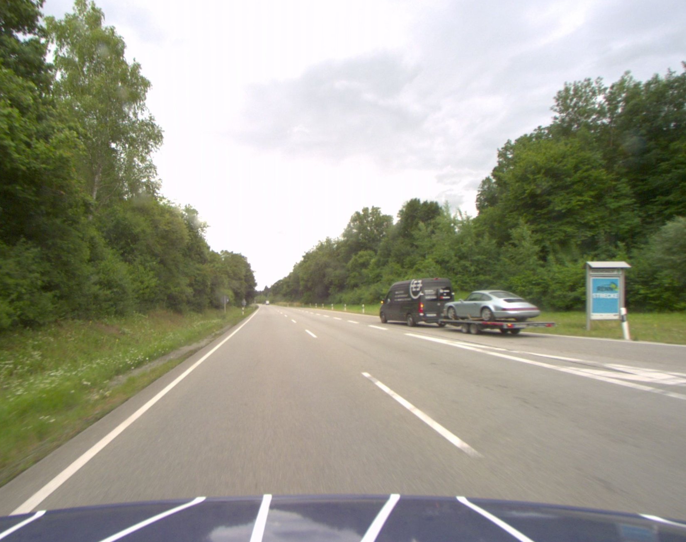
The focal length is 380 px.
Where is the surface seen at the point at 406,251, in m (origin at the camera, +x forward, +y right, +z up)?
(55.85, 8.08, 2.48)

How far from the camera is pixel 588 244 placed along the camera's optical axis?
139 ft

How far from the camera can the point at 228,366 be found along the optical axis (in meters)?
9.15

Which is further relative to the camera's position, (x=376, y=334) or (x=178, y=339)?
(x=376, y=334)

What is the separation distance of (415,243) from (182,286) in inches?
1615

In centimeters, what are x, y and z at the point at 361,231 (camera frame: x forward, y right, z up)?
(8123, 294, 793)

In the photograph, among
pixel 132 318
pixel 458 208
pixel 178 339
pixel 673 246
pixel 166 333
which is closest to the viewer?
pixel 178 339

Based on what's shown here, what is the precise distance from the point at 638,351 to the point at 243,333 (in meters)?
15.1

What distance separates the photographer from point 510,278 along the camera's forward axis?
40616mm

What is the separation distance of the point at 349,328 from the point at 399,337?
5727 mm

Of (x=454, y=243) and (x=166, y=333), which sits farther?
(x=454, y=243)

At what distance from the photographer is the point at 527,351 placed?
11918mm

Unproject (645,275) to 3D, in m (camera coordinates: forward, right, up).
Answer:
(30.59, 20.04, -0.57)

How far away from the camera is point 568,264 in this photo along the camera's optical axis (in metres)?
35.7

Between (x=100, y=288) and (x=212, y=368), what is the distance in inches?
369

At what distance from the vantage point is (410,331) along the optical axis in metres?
18.4

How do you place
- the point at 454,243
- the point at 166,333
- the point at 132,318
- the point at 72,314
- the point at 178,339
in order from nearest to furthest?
the point at 72,314 → the point at 178,339 → the point at 166,333 → the point at 132,318 → the point at 454,243

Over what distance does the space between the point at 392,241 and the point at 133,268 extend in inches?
1907

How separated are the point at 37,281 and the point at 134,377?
4671 millimetres

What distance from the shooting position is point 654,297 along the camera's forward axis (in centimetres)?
3049

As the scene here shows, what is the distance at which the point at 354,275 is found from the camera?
74963mm

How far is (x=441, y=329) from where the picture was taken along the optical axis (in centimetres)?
1978

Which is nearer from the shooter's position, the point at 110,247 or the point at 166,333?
the point at 166,333
